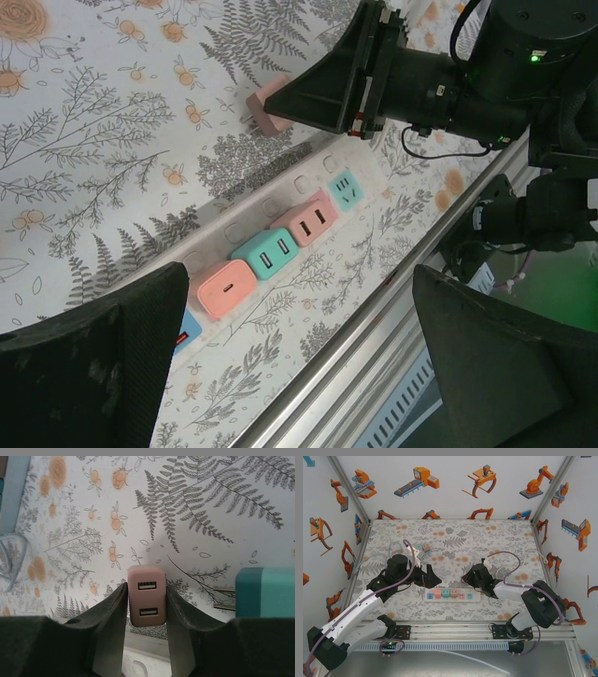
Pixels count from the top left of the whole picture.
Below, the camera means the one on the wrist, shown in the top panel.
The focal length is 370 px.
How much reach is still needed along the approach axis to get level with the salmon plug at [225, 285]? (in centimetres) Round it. About 5 cm
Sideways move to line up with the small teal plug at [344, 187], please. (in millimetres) 46 mm right
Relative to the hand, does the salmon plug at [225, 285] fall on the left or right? Left
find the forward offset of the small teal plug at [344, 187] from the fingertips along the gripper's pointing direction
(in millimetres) About 189 mm
